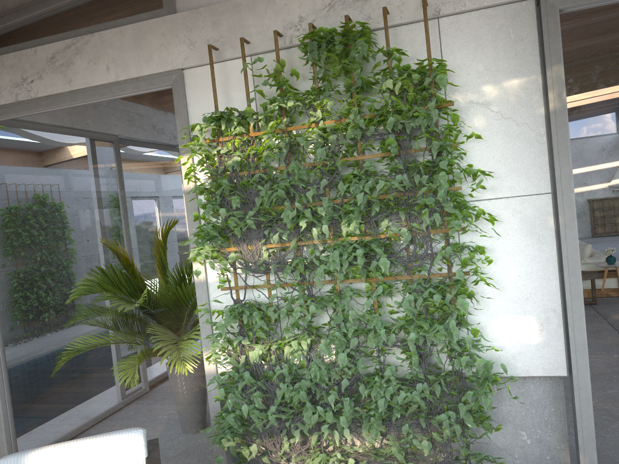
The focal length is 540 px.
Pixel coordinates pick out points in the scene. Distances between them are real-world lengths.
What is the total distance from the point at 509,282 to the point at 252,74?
1.76 metres

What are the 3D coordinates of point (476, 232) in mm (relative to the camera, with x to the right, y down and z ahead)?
(874, 5, 2814)

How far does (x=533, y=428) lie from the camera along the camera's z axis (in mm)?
2867

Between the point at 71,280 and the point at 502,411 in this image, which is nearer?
the point at 502,411

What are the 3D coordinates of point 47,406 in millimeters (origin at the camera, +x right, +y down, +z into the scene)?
(-1836, 1222, 3755)

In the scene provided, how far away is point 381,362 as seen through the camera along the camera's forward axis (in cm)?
293

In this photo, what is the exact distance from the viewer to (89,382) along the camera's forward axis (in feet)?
11.9

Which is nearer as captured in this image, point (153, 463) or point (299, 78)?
point (153, 463)

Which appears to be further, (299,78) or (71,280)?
(71,280)

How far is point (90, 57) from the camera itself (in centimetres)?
338

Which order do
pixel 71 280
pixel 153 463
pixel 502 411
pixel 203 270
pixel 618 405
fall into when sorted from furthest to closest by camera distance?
pixel 71 280, pixel 203 270, pixel 502 411, pixel 618 405, pixel 153 463

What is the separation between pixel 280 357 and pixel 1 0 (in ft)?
9.94

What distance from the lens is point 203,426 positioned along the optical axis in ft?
11.2

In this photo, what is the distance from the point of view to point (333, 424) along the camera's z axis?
2.93 meters

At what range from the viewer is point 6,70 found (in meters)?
3.58

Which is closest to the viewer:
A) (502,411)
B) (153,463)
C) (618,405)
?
(153,463)

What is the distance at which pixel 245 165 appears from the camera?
302 cm

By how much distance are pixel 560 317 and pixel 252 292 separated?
64.3 inches

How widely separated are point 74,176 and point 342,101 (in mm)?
1907

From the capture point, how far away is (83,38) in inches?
133

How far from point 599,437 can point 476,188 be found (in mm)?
1436

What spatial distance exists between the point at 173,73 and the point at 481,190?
6.32 ft

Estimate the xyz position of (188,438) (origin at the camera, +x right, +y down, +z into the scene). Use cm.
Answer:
(-78, 133, 344)
